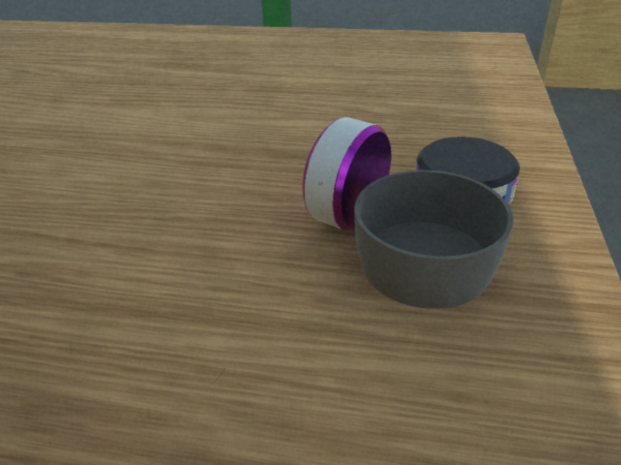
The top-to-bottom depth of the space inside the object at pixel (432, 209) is 4.4 cm.
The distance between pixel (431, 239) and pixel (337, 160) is 9.9 cm.
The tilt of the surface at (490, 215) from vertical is 5 degrees.
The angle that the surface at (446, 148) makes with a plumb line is 90 degrees.
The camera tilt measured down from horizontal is 37 degrees.
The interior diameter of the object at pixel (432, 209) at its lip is 10.1 cm.
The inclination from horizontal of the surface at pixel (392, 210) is 81 degrees.
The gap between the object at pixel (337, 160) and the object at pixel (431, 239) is 0.8 cm.
